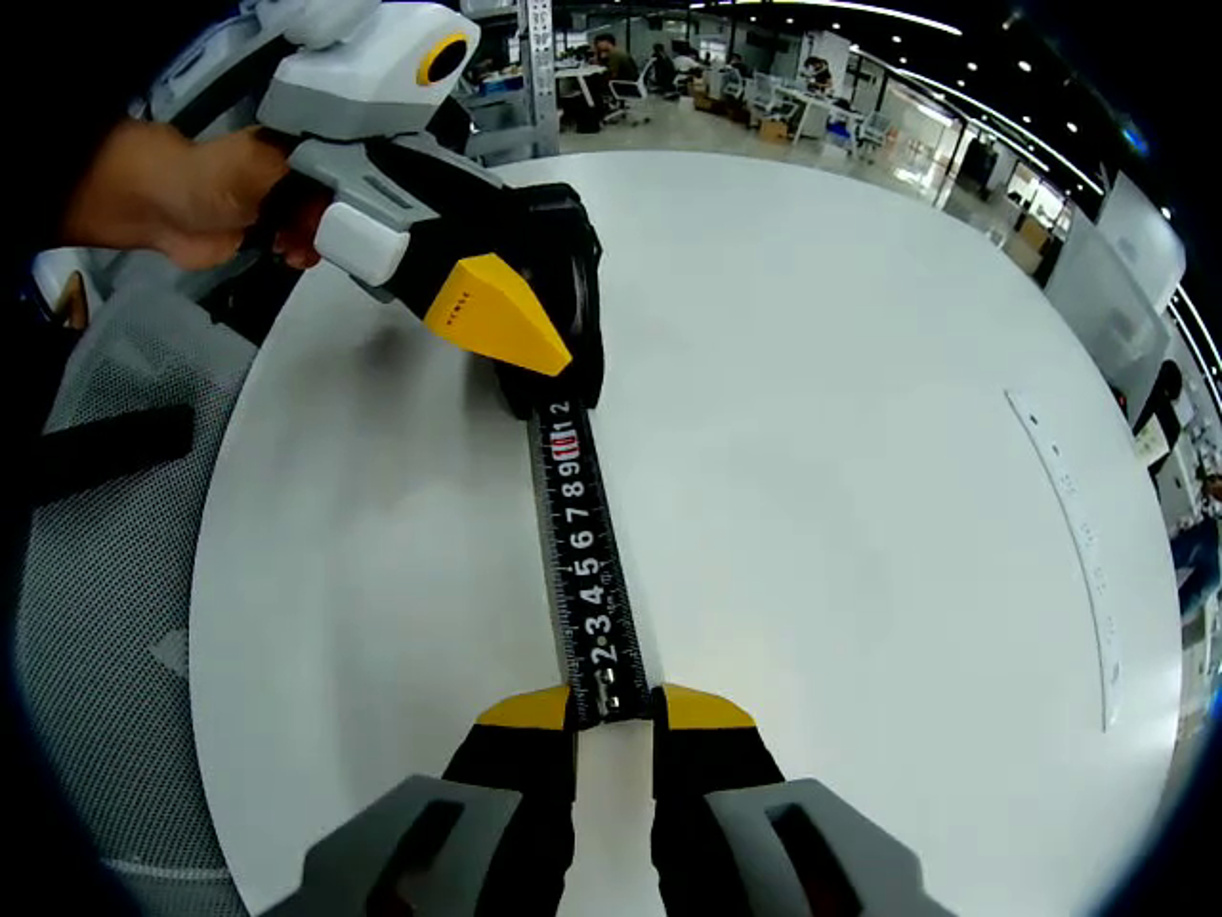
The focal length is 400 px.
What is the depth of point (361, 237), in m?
0.094
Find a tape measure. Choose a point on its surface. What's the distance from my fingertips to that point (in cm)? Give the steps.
Where the fingertips would meet: at (628, 670), depth ~ 12.5 cm
Tape measure: at (596, 631), depth ~ 11.3 cm
Ahead = object depth - fingertip depth = 11.3 - 12.5 = -1.2 cm
Right of the fingertips ~ -1.0 cm
Down from the fingertips ~ -1.9 cm
Distance = sqrt(ahead**2 + right**2 + down**2) = sqrt((-1.2)**2 + (-1.0)**2 + (-1.9)**2) = 2.5 cm
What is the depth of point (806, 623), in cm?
13.8
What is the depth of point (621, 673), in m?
0.108
